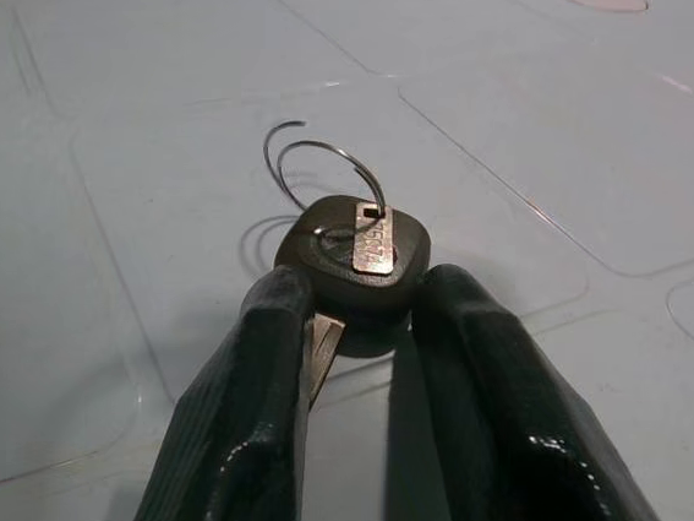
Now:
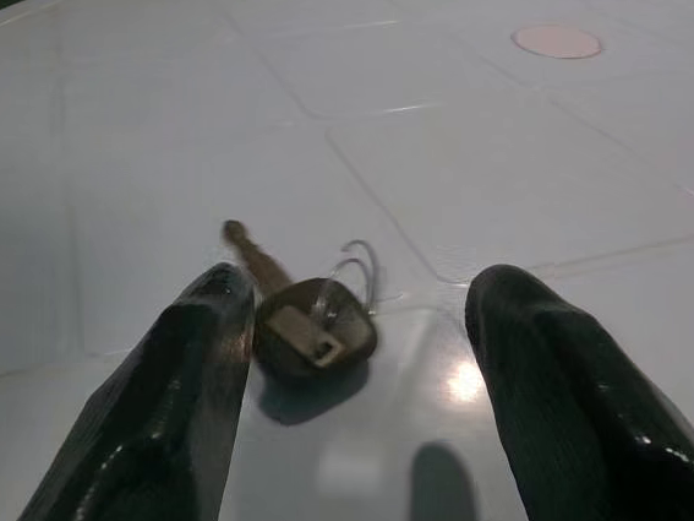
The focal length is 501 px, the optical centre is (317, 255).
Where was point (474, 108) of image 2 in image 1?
[550, 65]
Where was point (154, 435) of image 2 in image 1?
on the gripper
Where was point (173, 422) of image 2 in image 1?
on the gripper
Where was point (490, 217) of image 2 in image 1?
[634, 195]
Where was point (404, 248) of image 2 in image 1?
[557, 237]
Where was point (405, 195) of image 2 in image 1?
[526, 169]
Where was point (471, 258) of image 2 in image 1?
[639, 247]
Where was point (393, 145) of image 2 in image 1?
[482, 107]
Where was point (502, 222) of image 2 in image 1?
[650, 201]
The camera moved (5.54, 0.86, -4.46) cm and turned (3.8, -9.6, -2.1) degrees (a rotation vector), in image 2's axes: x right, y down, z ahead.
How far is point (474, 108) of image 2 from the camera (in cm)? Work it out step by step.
In image 1: (550, 65)
Lens distortion: small
Without the rotation = (550, 65) rotated by (-3.8, 9.6, 2.1) degrees = (662, 96)
Disparity in x = 662 − 474 = 188 px
Pixels from centre = 662 − 317 = 345 px
Depth = (focal length × move right − pixels from centre × move ahead) / disparity = (501 × 5.54 − 345 × (-4.46)) / 188 = (2775.54 − (-1538.7)) / 188 = 4314.24 / 188 = 22.9 cm
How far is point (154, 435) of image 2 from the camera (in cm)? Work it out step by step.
In image 1: it moves with the camera, so can't triangulate
Depth ≈ 5.9 cm
